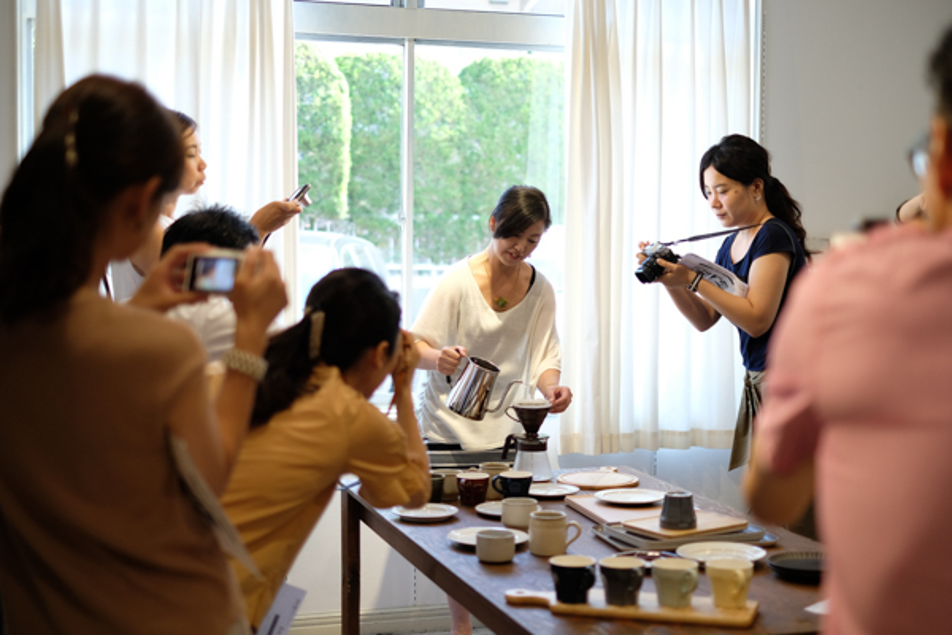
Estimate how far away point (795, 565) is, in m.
1.64
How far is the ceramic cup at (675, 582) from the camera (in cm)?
142.7
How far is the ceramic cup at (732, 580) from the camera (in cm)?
142.3
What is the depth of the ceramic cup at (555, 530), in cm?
177.3
